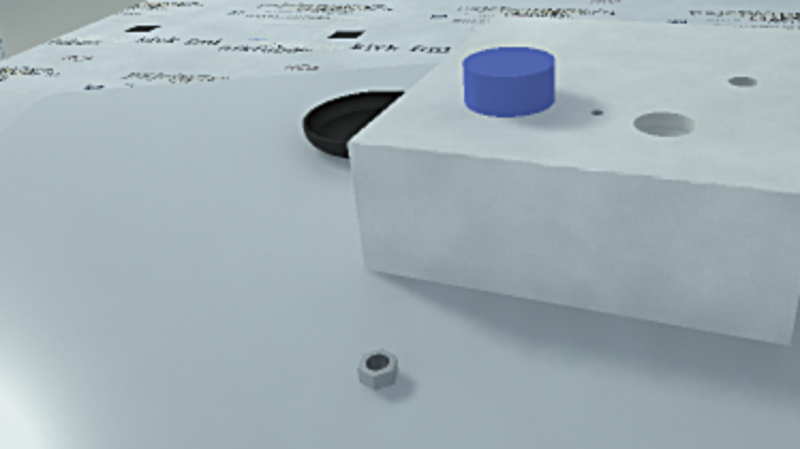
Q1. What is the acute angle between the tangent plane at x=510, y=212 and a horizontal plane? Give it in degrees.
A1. 90

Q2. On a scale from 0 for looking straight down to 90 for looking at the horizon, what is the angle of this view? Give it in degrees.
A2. 59

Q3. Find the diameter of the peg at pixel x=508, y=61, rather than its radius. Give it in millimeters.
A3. 40

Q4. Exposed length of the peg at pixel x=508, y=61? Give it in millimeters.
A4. 18

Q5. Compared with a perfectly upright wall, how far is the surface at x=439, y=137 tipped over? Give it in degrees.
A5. 90

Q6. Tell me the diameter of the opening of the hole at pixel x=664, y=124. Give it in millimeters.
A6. 25

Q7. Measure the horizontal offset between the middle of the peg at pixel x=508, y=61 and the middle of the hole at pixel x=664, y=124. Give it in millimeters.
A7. 70

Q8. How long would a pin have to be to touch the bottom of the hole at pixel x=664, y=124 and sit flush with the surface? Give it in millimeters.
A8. 7

